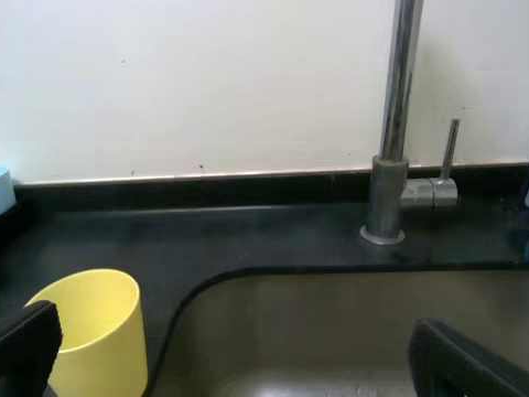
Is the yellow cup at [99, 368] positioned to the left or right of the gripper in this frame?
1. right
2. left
2
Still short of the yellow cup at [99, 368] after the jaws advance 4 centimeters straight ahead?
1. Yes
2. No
1
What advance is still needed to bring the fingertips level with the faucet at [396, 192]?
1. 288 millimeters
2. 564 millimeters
1
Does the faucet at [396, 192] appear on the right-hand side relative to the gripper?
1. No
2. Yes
2
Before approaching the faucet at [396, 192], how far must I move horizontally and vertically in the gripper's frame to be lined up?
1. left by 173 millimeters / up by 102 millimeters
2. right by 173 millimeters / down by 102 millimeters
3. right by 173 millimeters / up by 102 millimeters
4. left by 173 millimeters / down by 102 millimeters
2
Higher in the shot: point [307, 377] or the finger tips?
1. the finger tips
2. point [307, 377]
1
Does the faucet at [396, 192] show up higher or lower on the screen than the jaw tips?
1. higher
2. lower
1
